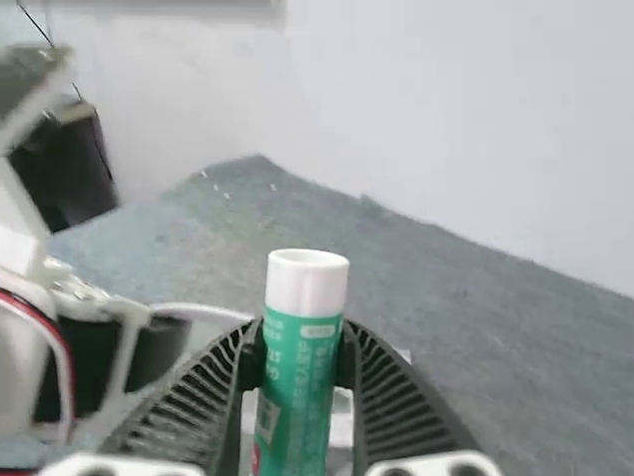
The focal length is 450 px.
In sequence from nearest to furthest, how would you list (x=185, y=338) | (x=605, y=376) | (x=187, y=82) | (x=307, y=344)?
(x=307, y=344)
(x=185, y=338)
(x=605, y=376)
(x=187, y=82)

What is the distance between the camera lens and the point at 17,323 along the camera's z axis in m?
0.126

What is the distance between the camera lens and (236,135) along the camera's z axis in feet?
2.583

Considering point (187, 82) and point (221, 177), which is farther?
point (187, 82)

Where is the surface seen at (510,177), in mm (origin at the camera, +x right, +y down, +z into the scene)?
(207, -64, 480)

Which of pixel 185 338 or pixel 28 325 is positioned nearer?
pixel 28 325

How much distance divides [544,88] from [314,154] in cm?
33.2

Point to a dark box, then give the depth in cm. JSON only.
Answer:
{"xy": [68, 158], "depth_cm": 125.8}

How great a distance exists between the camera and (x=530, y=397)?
0.353m

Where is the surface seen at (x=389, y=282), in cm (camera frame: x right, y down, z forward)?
(7.7, 4.7, 48.2)

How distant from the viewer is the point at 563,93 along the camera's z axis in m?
0.411

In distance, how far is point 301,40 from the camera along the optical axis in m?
0.595

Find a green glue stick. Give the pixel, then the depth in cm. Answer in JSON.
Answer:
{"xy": [299, 348], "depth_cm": 11.1}

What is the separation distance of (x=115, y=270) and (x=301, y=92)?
33.8 centimetres

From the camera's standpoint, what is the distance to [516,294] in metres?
0.454

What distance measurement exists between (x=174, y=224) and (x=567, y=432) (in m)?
0.493

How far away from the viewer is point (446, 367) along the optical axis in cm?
38.2

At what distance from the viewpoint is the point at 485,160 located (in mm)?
491

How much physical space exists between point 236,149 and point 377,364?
74.2 cm
